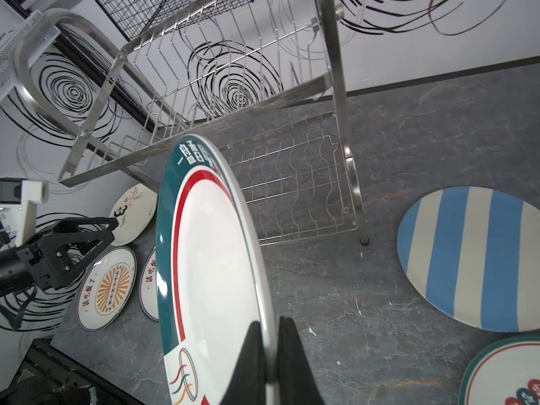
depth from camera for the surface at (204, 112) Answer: 0.802 m or so.
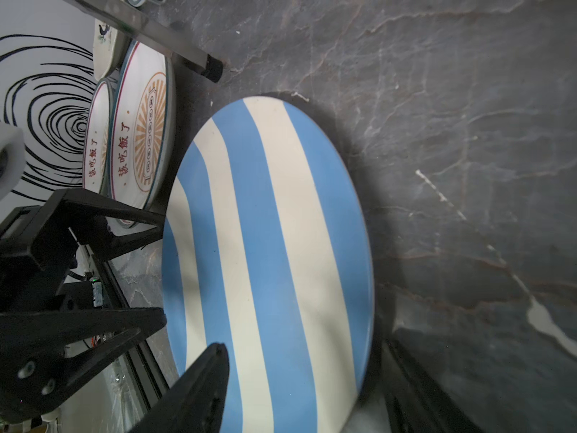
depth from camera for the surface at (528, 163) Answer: 0.068 m or so.
